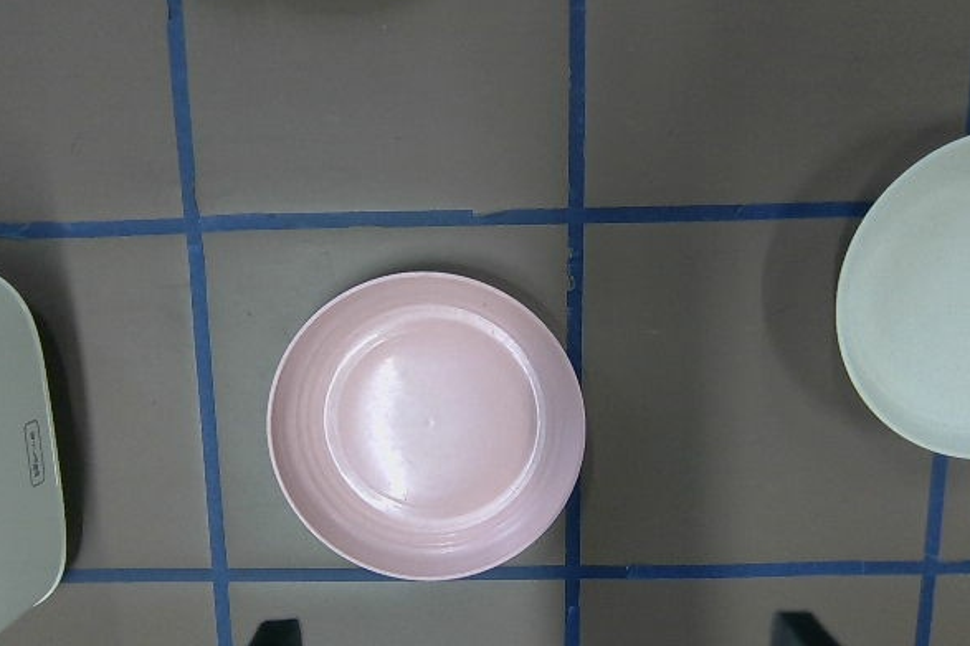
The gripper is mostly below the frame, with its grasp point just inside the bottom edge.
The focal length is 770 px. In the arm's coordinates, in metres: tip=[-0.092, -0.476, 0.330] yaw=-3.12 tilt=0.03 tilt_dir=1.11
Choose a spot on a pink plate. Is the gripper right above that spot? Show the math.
Pink plate: pixel (425, 420)
Spot straight below the gripper: (501, 373)
Offset right in the picture ≈ -0.051 m
Offset up in the picture ≈ -0.030 m
Picture right, in the arm's axes = (cos(yaw), sin(yaw)) = (cos(-3.12), sin(-3.12)) = (-1.000, -0.022)
Picture up, in the arm's axes = (-sin(yaw), cos(yaw)) = (0.022, -1.000)
Move = offset right * picture right + offset up * picture up = -0.051 * (-1.000, -0.022) + (-0.030) * (0.022, -1.000) = (0.050, 0.031) m
New position = tip + move = (-0.092, -0.476) + (0.050, 0.031) = (-0.042, -0.445) m
Distance to move = sqrt(0.050^2 + 0.031^2) = 0.059 m
Lined up (within 0.02 m)? 0.059 >= 0.02, so no
